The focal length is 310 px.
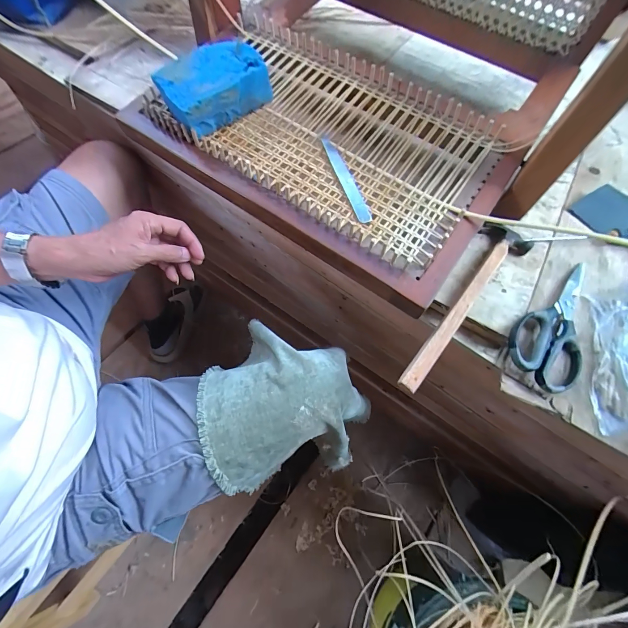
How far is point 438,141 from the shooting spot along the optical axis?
0.435m

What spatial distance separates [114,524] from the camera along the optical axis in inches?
13.28

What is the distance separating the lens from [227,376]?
1.254ft

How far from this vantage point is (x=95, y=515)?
0.332 meters

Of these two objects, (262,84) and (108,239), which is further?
(262,84)

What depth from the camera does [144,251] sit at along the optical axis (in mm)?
353

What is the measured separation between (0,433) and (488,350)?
48.6cm

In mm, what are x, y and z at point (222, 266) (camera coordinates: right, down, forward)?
(-220, -115, 761)

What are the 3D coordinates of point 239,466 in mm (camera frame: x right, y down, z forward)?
(-83, 171, 353)

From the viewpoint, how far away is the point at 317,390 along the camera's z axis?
1.182ft

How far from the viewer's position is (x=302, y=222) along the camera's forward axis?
37.8 centimetres

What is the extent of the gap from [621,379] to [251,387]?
41.0 centimetres

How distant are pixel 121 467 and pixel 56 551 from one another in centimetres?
11.9

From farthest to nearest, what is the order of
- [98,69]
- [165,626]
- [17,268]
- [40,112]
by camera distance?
[40,112] > [165,626] > [98,69] > [17,268]

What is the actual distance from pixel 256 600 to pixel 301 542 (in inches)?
5.47

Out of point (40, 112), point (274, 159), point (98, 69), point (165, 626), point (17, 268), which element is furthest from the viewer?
point (40, 112)

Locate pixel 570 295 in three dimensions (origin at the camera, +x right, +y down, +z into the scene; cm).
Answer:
(33.7, -2.4, 41.3)

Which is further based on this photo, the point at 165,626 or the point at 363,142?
the point at 165,626

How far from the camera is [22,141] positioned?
1185 mm

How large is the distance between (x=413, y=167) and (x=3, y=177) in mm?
1561

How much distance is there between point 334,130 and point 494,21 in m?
0.355

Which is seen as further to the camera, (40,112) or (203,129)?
(40,112)

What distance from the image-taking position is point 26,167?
1215 mm
